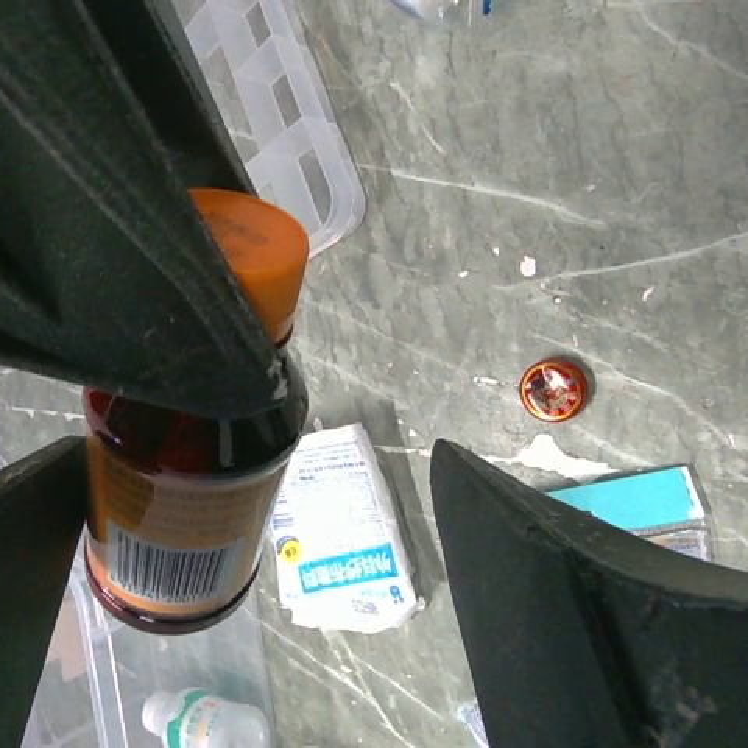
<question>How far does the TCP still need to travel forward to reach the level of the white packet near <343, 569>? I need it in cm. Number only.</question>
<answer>4.9</answer>
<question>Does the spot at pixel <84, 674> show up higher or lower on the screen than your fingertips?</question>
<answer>lower</answer>
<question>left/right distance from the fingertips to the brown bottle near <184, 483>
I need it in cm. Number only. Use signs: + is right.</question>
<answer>-1.9</answer>
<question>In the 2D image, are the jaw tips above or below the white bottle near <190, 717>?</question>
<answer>above</answer>
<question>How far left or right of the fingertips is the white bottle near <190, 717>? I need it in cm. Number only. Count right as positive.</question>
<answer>-6.4</answer>
